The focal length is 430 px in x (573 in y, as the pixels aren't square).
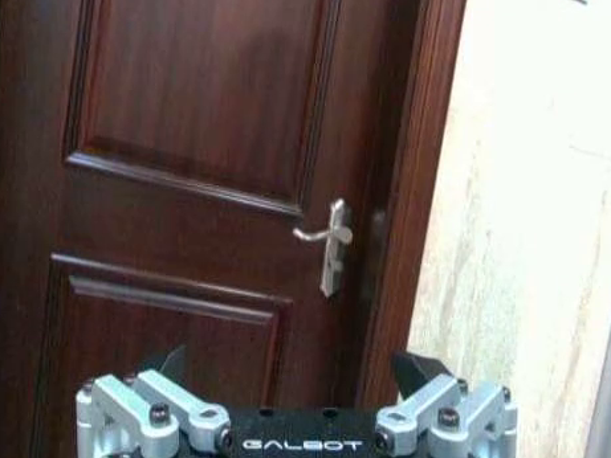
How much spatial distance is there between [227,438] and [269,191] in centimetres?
72.0

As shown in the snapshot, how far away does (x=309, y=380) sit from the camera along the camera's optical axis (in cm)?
92.3

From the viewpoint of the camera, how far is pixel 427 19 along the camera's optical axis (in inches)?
31.42

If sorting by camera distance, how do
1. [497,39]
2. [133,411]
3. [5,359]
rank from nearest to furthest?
1. [133,411]
2. [5,359]
3. [497,39]

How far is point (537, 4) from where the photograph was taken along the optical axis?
2.858ft

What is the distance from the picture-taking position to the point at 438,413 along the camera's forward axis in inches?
6.09

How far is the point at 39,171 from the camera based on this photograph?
0.734 meters

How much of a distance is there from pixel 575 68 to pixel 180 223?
809 millimetres

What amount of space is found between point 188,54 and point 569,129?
29.80 inches

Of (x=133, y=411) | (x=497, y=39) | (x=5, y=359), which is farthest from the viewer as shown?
(x=497, y=39)

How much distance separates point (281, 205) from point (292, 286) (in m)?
0.125

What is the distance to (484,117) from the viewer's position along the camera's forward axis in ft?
2.827

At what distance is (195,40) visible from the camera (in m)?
0.785

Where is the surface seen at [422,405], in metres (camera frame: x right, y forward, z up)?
(0.039, 0.153, -0.045)

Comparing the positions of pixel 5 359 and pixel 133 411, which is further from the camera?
pixel 5 359

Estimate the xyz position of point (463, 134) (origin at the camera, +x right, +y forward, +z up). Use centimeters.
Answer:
(29.7, 85.2, 13.5)

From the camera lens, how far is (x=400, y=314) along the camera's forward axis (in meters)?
0.823

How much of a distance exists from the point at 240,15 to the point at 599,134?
0.746 m

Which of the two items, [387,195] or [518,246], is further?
[518,246]

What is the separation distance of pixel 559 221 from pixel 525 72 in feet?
0.792

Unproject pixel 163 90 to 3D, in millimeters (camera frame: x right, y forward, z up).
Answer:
(-260, 779, 191)

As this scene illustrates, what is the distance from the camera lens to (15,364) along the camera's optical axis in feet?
2.489

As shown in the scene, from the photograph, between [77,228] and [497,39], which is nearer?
[77,228]
